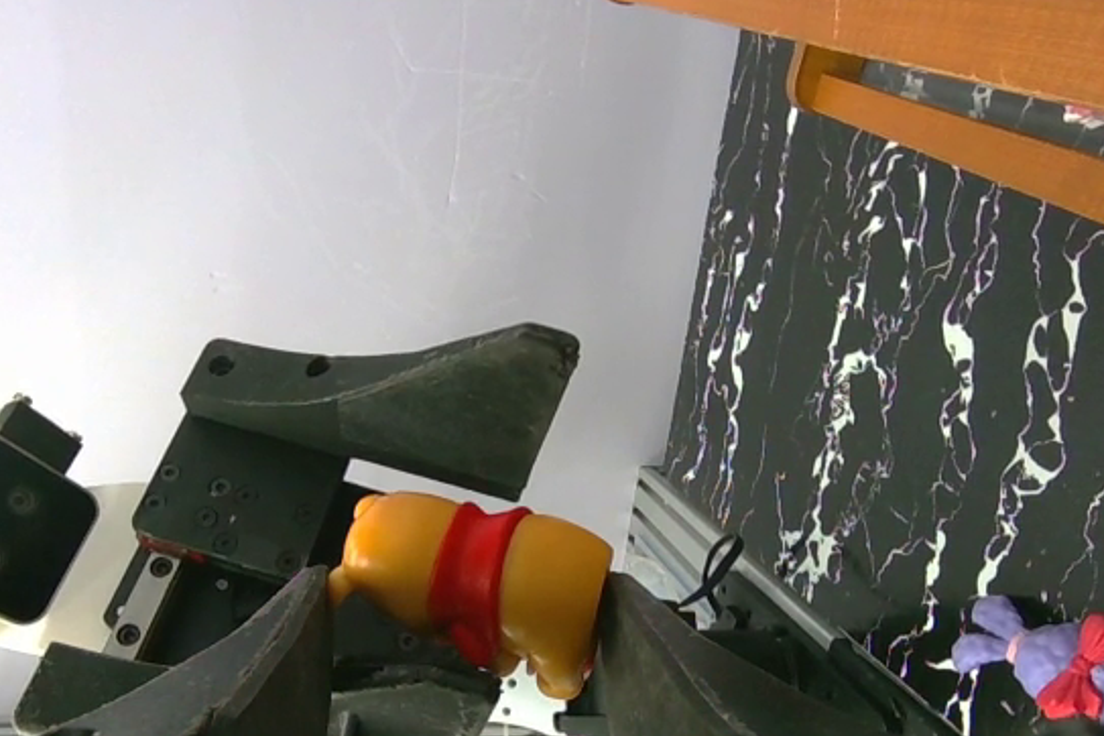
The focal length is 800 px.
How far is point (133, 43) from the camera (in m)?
0.605
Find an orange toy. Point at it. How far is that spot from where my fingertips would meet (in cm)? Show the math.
Where the fingertips would meet: pixel (470, 586), depth ≈ 14.9 cm
Orange toy: pixel (505, 584), depth ≈ 12.7 cm
Forward = object depth − fingertip depth = 12.7 − 14.9 = -2.2 cm
Right of the fingertips ≈ 0.6 cm
Down from the fingertips ≈ -0.3 cm
Distance = √(forward² + right² + down²) = √((-2.2)² + 0.6² + (-0.3)²) = 2.3 cm
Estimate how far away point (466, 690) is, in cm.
13.3
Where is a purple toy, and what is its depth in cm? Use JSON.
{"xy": [1066, 661], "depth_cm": 29.3}
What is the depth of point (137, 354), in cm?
68.6
